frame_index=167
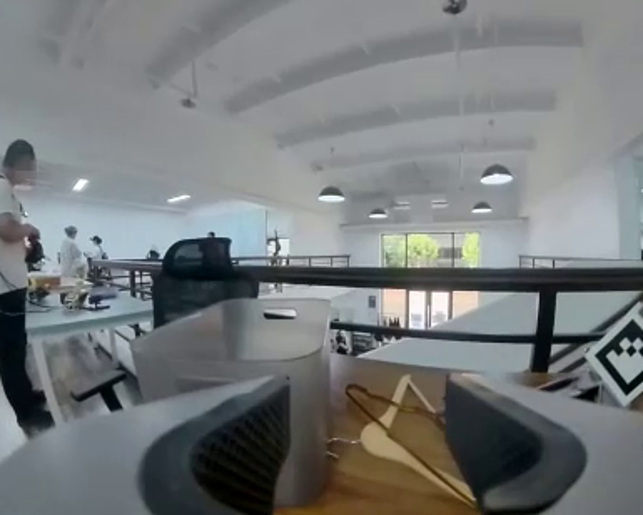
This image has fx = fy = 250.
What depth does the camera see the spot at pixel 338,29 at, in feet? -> ~7.9 ft.
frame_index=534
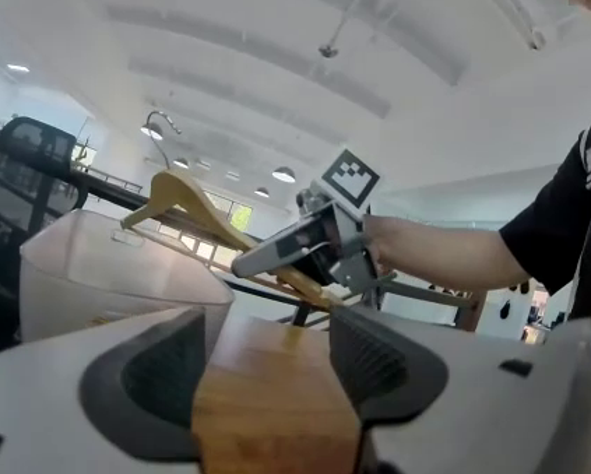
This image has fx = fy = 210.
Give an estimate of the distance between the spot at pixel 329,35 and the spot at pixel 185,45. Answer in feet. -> ~8.4 ft.
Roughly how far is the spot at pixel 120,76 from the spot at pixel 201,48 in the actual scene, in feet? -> ~7.6 ft.
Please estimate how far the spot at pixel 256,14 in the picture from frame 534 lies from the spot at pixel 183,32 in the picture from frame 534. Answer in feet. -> ~4.2 ft.
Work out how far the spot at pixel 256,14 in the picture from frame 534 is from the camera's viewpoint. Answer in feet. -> ~6.1 ft.
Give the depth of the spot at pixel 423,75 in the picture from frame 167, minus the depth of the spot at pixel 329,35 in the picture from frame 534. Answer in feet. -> 3.0 ft.
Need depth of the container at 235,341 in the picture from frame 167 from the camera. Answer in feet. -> ~1.9 ft.
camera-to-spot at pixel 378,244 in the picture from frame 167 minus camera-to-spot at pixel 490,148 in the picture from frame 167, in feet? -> ~5.5 ft.
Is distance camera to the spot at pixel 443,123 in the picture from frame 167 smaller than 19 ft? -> Yes.
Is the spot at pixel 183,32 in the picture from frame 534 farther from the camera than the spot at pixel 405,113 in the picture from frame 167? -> No.
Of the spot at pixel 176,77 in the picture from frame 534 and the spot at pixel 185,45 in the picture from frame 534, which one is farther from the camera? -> The spot at pixel 176,77 in the picture from frame 534.
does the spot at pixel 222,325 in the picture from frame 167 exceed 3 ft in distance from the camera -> No.
